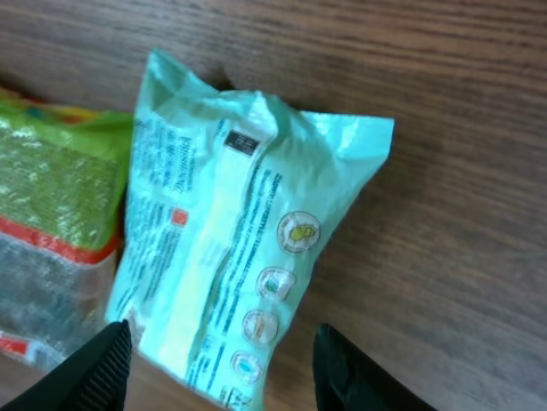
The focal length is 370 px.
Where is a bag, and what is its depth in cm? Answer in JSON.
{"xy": [253, 169], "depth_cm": 10.6}
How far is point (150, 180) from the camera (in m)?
0.13
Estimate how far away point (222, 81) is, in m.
0.14
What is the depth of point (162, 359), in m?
0.14
